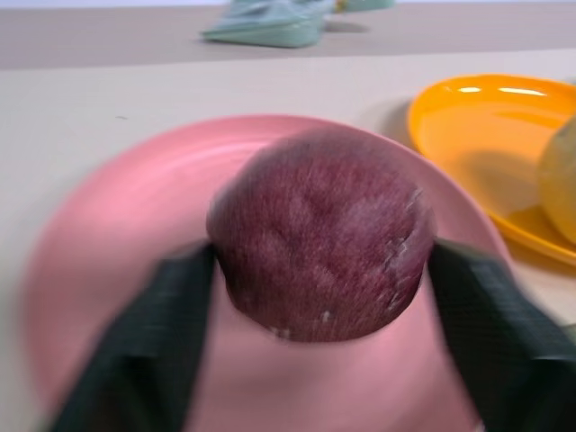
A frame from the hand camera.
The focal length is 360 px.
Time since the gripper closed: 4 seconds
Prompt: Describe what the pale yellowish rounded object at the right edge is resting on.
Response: It is resting on an orange dish.

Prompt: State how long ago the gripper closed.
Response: 4 seconds ago

Prompt: What depth does the camera see the surface at (243, 43) at? Tell me briefly.
Response: Somewhere near 14.5 inches.

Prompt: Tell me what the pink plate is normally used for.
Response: It is normally used for holding or serving food.

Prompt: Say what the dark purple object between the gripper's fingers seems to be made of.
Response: It seems to be made of soft, fuzzy fabric, like a plush toy.

Prompt: How much greater is the camera distance to the surface at (60, 337) than to the spot located at (319, 243)? Tell me briefly.
Response: Close to 1.5 inches.

